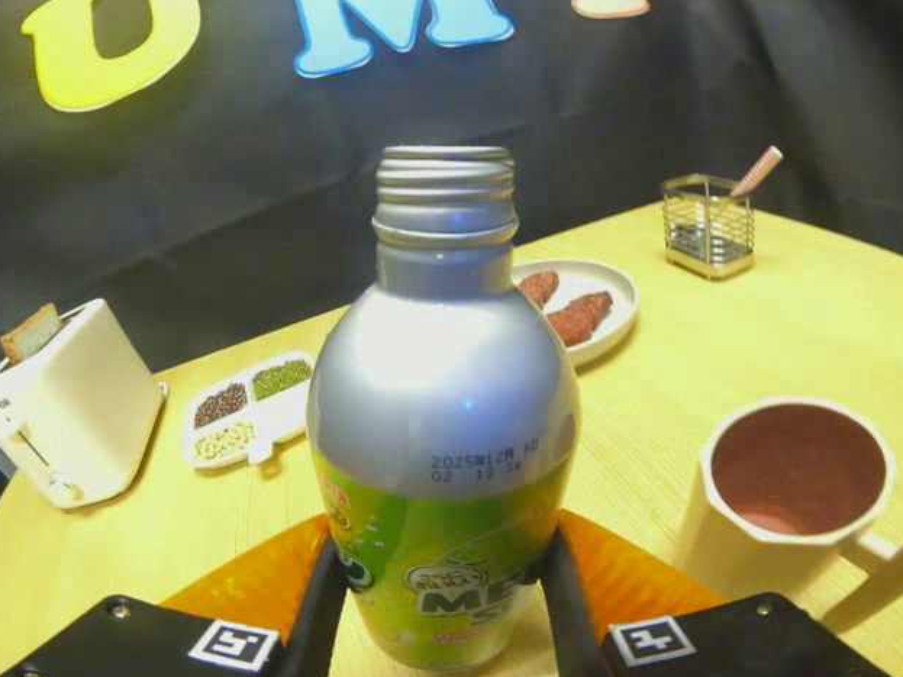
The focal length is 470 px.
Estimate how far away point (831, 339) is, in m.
0.329
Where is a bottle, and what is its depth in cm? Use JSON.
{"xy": [444, 412], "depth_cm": 8.2}
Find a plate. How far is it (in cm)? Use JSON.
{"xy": [622, 315], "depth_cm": 42.5}
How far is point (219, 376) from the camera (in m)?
0.544
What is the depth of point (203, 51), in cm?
47.5
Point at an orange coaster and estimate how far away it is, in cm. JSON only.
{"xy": [629, 580], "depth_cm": 9.3}
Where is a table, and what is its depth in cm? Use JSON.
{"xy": [852, 326], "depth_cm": 33.1}
